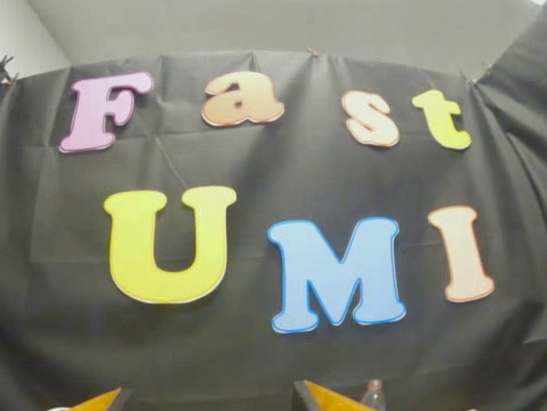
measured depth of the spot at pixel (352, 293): 0.85 m
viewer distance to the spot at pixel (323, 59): 1.20 m
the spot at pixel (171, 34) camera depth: 2.16 m
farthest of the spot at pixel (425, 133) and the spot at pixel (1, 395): the spot at pixel (425, 133)
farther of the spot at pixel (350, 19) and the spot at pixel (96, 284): the spot at pixel (350, 19)
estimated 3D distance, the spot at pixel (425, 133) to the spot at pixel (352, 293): 0.73 m
